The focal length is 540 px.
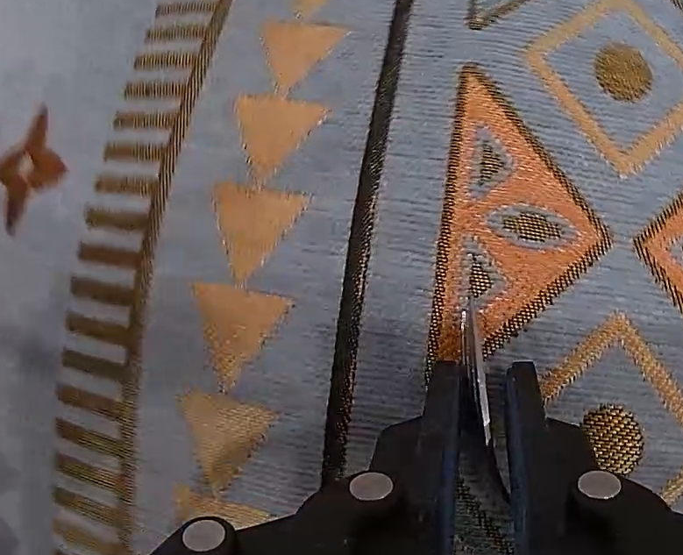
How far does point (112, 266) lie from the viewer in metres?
0.157

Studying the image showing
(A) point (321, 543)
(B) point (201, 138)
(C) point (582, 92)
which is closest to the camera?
(A) point (321, 543)

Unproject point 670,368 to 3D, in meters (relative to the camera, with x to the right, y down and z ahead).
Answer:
(0.082, 0.025, 0.117)

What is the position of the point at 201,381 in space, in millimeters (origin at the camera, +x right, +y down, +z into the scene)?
(-39, 28, 144)

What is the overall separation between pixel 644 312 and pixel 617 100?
0.062 metres

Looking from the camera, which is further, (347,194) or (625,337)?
(347,194)

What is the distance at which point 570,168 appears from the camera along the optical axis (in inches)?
5.24

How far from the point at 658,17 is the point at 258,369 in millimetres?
161

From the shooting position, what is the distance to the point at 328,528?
0.240ft

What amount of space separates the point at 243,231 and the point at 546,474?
0.102 metres

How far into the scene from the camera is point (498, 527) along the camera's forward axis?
11.8cm

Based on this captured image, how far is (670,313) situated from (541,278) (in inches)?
1.41

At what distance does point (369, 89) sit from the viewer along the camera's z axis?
0.149 metres

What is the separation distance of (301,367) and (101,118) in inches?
4.37

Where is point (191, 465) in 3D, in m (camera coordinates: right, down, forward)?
(-0.043, 0.051, 0.140)

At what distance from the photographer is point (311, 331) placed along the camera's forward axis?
0.140 meters

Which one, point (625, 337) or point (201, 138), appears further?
point (201, 138)

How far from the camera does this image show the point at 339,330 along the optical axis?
13.9 cm

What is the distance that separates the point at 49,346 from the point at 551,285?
0.508ft

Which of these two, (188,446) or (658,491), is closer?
(658,491)

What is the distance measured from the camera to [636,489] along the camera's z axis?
0.069m

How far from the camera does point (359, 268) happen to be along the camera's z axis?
140 mm

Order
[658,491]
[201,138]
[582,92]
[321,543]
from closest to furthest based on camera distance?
1. [321,543]
2. [658,491]
3. [582,92]
4. [201,138]
